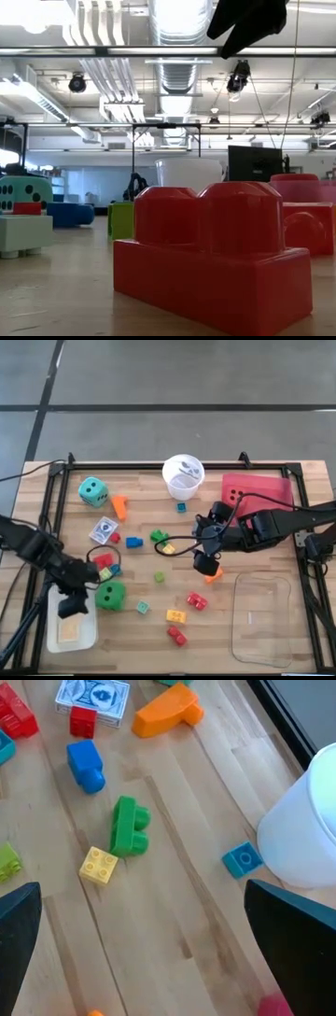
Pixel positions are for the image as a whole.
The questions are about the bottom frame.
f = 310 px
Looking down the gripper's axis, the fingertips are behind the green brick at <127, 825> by 8.9 in.
